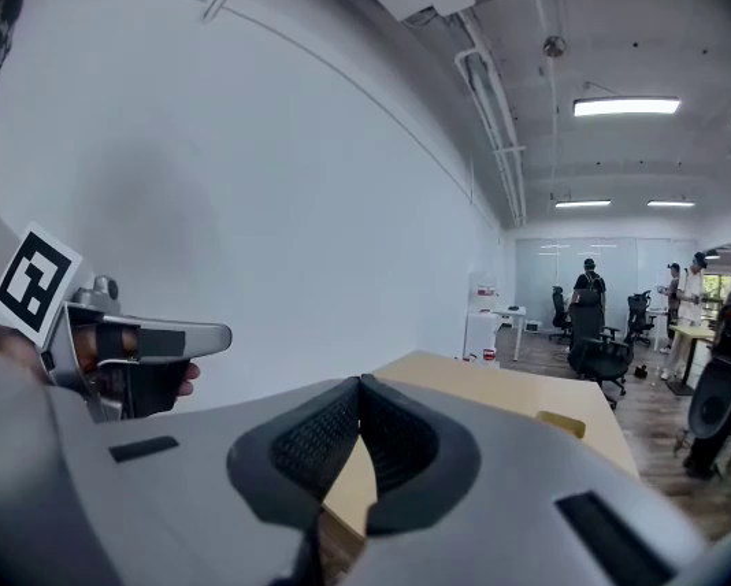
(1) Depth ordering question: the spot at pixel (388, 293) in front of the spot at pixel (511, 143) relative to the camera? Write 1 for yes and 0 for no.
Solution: 1
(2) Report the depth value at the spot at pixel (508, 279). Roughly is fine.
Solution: 3.8 meters
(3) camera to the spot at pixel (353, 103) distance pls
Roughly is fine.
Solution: 0.7 meters
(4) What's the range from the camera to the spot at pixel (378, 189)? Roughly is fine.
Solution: 0.9 meters
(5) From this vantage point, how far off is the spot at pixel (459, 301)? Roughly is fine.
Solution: 1.8 meters
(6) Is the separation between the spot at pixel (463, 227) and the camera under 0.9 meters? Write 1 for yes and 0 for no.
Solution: 0
